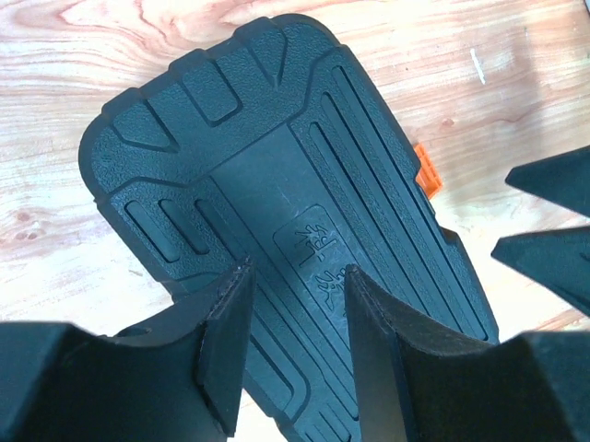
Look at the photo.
less depth (pixel column 245, row 157 vs pixel column 513, row 61) = pixel column 245, row 157
3D distance between pixel column 88, row 29 and pixel column 245, row 157 = 12.4cm
deeper object, pixel column 88, row 29 vs pixel column 271, row 237 = pixel column 88, row 29
distance pixel column 271, row 237 to pixel column 277, row 18 = 9.7cm
pixel column 363, row 159 depth (from camera) = 17.3cm
camera depth of pixel column 112, row 158 = 14.4cm
